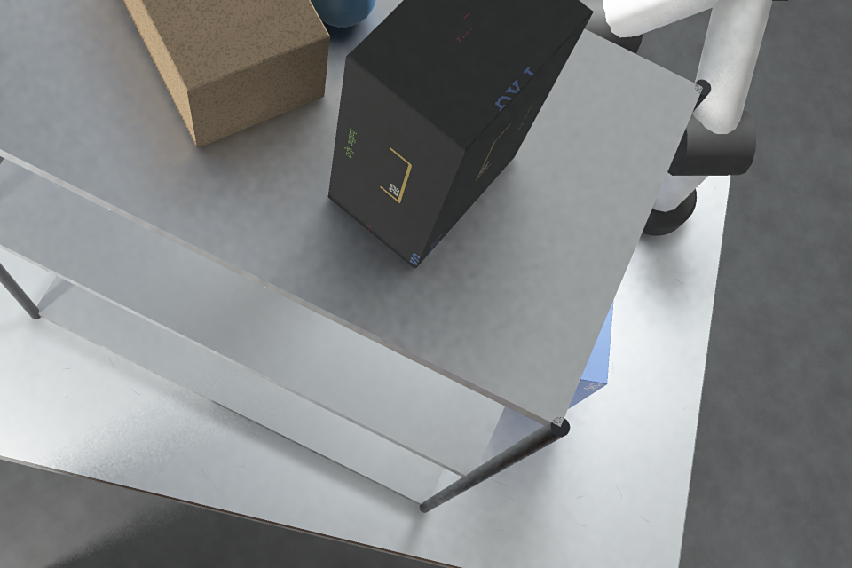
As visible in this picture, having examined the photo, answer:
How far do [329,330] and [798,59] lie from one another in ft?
5.43

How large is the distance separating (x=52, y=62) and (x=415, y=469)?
615mm

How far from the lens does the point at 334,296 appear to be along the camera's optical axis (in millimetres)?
552

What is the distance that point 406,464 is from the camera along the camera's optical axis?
1.05 meters

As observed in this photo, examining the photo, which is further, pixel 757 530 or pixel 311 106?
pixel 757 530

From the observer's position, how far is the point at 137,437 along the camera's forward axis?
3.378ft

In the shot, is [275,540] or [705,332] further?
[275,540]

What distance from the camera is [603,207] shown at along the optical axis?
0.59 metres

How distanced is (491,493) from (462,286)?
551 mm

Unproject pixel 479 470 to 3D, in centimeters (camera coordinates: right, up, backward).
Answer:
(4.0, -14.0, -73.9)

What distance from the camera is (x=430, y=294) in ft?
1.84

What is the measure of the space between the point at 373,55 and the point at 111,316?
0.71 metres

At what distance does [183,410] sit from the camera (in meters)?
1.04

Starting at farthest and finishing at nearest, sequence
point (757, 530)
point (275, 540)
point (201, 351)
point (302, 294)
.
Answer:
point (757, 530)
point (275, 540)
point (201, 351)
point (302, 294)

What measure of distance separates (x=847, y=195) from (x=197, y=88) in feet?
5.96

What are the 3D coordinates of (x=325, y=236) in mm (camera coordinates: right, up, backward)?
(-57, 27, -562)

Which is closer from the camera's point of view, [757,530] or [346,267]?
[346,267]

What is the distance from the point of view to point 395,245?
0.56 m

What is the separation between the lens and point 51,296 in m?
1.05

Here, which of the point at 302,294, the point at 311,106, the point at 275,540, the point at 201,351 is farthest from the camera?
the point at 275,540

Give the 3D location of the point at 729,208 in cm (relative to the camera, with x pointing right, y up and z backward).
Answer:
(61.2, 15.3, -198.0)

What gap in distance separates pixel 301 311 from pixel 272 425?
0.873 ft

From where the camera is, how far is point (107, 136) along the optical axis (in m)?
0.56
